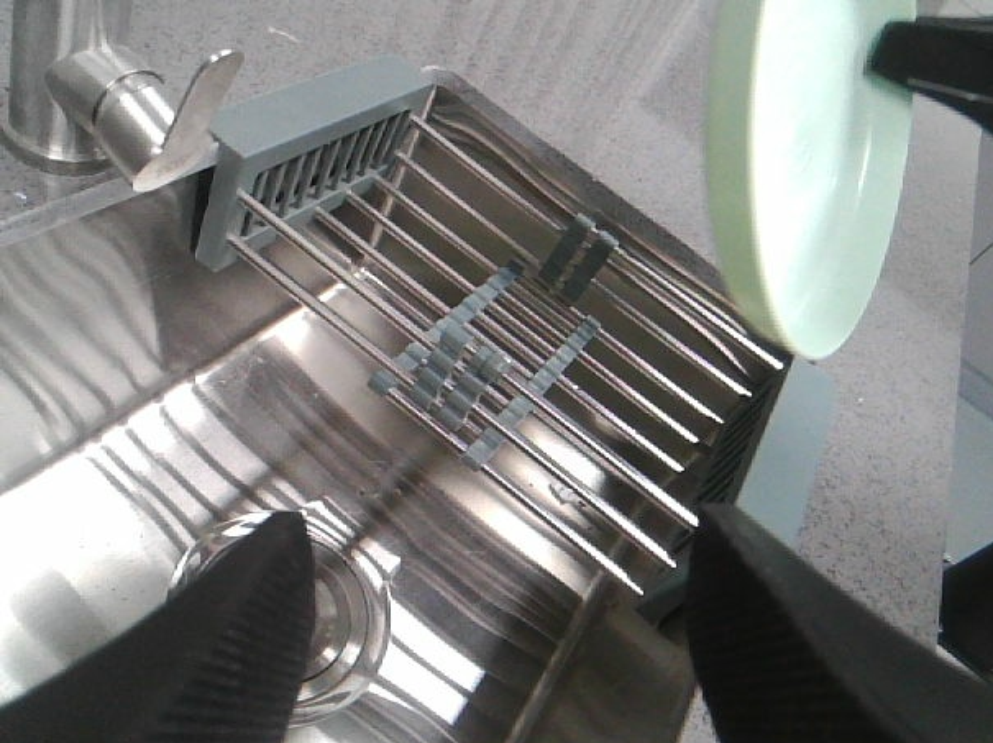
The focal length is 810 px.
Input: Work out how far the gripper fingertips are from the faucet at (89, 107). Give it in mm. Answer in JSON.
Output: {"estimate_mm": 317}
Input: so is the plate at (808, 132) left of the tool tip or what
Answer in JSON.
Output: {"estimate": false}
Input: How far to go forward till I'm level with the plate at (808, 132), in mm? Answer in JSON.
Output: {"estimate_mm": 259}
